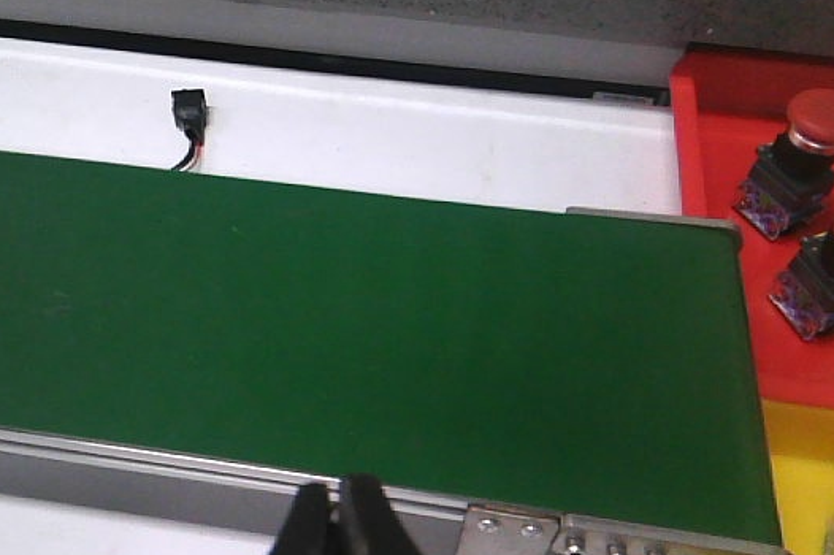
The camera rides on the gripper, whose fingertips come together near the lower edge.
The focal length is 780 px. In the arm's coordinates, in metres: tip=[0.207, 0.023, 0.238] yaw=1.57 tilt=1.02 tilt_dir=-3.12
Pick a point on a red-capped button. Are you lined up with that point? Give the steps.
Red-capped button: at (817, 111)
Going straight down, the gripper lands: below the image
Gap right in the image ≈ 0.229 m
Gap up in the image ≈ 0.274 m
Image right, in the arm's axes = (cos(yaw), sin(yaw)) = (cos(1.57), sin(1.57)) = (0.001, 1.000)
Image up, in the arm's axes = (-sin(yaw), cos(yaw)) = (-1.000, 0.001)
Move = gap right × image right + gap up × image up = 0.229 × (0.001, 1.000) + 0.274 × (-1.000, 0.001) = (-0.274, 0.229) m
Target = tip + move = (0.207, 0.023) + (-0.274, 0.229) = (-0.067, 0.252) m
Distance to move = √((-0.274)² + 0.229²) = 0.357 m
Lined up (within 0.02 m)? 0.357 ≥ 0.02, so no
